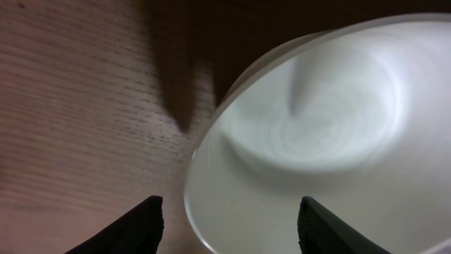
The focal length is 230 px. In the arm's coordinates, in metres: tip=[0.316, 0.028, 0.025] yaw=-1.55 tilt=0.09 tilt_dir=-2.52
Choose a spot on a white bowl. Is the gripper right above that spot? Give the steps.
White bowl: at (329, 131)
Spot straight below the gripper: (221, 157)
Error right in the picture ≈ 0.055 m
Error up in the picture ≈ 0.017 m
Picture right, in the arm's axes = (cos(yaw), sin(yaw)) = (cos(-1.55), sin(-1.55)) = (0.021, -1.000)
Picture up, in the arm's axes = (-sin(yaw), cos(yaw)) = (1.000, 0.021)
Move = error right × picture right + error up × picture up = 0.055 × (0.021, -1.000) + 0.017 × (1.000, 0.021) = (0.018, -0.055) m
Goal = tip + move = (0.316, 0.028) + (0.018, -0.055) = (0.334, -0.027) m
Distance to move = √(0.018² + (-0.055)²) = 0.058 m
Lined up (within 0.02 m)? 0.058 ≥ 0.02, so no
